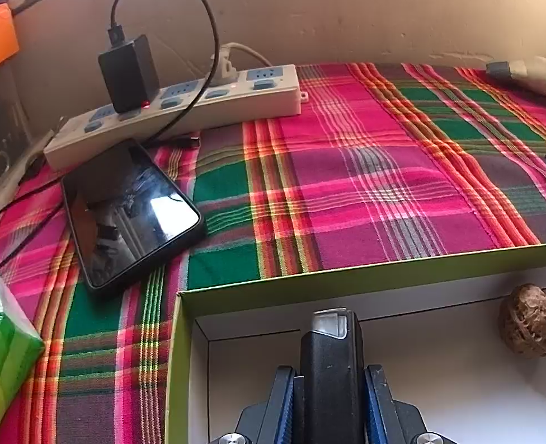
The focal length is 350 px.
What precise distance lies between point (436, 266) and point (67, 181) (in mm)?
278

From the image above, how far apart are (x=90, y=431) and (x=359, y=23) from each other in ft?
1.563

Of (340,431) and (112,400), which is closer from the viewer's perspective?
(340,431)

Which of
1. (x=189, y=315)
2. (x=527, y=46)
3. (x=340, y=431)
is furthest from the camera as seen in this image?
(x=527, y=46)

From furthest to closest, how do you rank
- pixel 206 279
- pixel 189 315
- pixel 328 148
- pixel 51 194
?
pixel 51 194, pixel 328 148, pixel 206 279, pixel 189 315

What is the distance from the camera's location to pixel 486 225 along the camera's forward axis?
169 millimetres

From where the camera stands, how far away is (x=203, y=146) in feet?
0.868

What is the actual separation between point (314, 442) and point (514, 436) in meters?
0.081

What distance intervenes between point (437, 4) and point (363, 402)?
18.90 inches

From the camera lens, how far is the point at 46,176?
0.302 m

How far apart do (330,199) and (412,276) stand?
87 millimetres

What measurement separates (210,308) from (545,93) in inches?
17.37

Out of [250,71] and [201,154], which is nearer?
[201,154]

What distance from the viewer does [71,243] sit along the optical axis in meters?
0.210

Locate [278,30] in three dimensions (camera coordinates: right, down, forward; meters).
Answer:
(-0.002, -0.244, 0.391)

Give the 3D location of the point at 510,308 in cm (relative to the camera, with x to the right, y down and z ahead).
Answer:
(9.3, 3.1, 11.0)

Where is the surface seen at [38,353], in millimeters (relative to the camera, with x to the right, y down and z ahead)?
(-130, 60, 145)

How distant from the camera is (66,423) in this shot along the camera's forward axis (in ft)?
0.391

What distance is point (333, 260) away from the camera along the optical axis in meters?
0.164

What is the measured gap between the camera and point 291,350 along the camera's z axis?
13.1 centimetres

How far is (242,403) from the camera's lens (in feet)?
0.386

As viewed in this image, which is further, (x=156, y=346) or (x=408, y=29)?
(x=408, y=29)

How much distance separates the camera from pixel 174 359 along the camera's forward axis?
0.102 meters
